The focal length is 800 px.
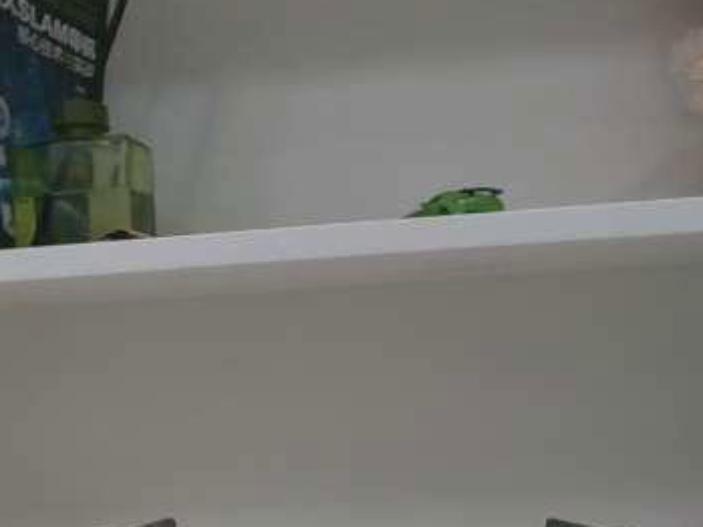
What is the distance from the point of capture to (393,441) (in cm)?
64.2

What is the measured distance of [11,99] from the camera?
0.563m

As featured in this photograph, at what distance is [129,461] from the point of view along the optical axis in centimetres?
65.6

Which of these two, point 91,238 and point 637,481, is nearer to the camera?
point 91,238

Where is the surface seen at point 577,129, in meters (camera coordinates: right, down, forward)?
(0.179, -0.105, 0.655)

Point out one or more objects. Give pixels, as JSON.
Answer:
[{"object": "toy car", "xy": [458, 206]}]

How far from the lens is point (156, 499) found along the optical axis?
651 mm

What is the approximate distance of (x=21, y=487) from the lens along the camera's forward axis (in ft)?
2.166

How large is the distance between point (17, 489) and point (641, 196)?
57.8cm

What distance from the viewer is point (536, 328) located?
2.108 feet

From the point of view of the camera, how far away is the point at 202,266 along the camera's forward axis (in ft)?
1.391

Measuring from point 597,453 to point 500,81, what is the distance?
31.0 centimetres

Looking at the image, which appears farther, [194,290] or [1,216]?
[194,290]

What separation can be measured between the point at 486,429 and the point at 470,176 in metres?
0.207

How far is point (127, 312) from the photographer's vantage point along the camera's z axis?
665mm

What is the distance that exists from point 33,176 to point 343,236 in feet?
0.861

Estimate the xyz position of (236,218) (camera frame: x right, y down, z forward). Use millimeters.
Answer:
(-97, -37, 670)

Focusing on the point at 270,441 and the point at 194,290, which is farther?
the point at 270,441
